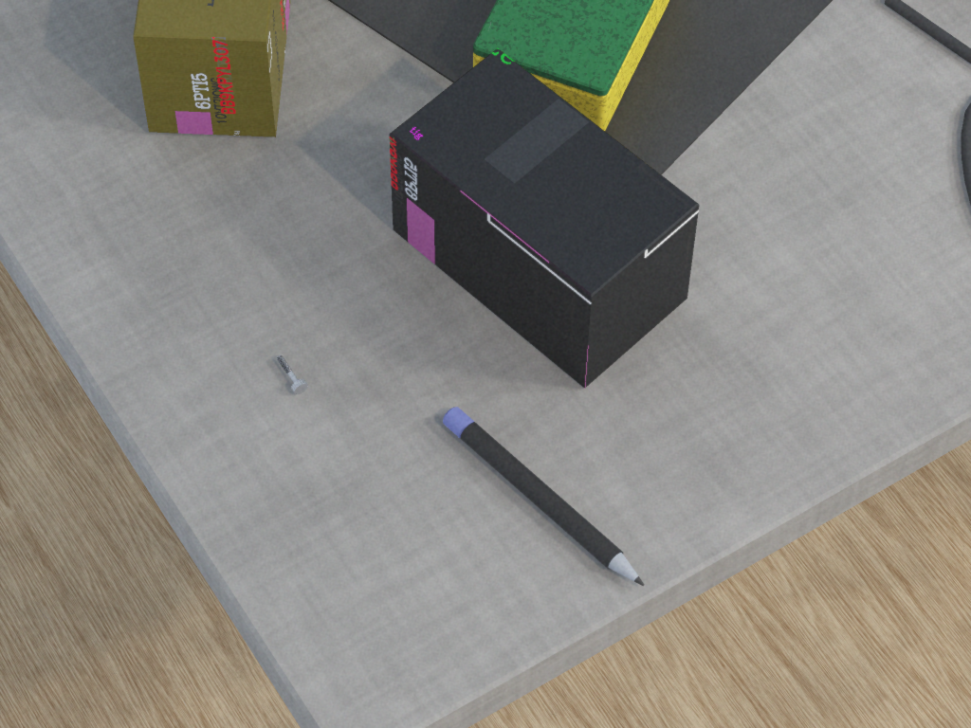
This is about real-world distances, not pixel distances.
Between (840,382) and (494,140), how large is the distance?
0.190m

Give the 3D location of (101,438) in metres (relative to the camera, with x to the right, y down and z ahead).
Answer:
(-0.292, 0.057, 2.028)

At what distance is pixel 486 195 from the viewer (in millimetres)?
1156

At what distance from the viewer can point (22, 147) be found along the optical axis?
1.262 metres

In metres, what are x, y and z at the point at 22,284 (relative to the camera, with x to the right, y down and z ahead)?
(-0.215, -0.037, 1.236)

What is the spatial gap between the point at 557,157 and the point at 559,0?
12.7 cm

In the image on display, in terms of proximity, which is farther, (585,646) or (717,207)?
(717,207)

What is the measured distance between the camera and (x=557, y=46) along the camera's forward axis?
1249mm

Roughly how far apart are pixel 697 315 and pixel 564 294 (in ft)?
0.303

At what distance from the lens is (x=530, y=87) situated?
3.897 ft

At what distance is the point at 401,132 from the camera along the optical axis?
117.4 cm

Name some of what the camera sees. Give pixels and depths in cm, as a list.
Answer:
- bolt (297, 383): 118.5 cm
- pen (539, 493): 115.3 cm

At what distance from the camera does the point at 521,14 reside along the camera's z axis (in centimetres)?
126.0

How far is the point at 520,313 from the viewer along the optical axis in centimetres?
119.2

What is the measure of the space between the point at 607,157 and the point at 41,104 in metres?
0.289

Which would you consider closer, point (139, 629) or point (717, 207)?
point (717, 207)

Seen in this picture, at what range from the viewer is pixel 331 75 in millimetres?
1286
